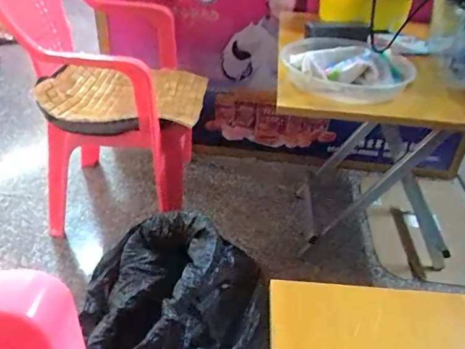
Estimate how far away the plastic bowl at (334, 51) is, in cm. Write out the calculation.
Edge pixels: (279, 52), (414, 79)
True span ≈ 25.2 cm
Span in the image = √((414 − 279)² + (79 − 52)²) = 138 px
Focal length ≈ 430 px
Distance = focal length × true span ÷ span in the image = 430 × 25.2 ÷ 138 = 78.5 cm
